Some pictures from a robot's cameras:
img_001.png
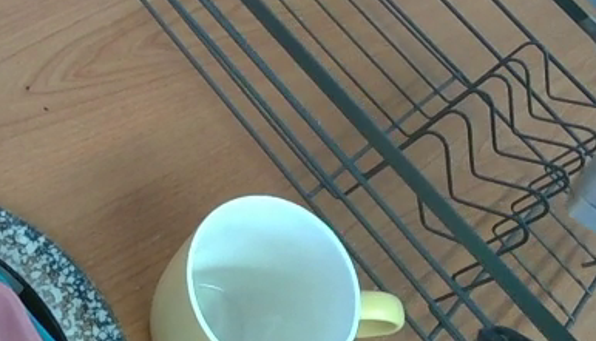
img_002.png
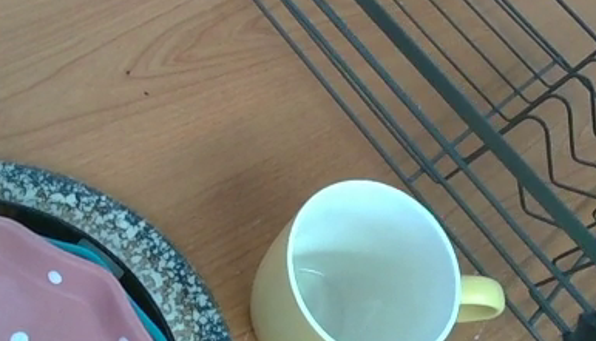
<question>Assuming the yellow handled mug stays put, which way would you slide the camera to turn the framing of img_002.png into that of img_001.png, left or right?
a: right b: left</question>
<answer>a</answer>
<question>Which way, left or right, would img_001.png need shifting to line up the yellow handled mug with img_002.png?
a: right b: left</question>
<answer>a</answer>
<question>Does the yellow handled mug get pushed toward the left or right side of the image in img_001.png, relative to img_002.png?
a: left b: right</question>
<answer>a</answer>
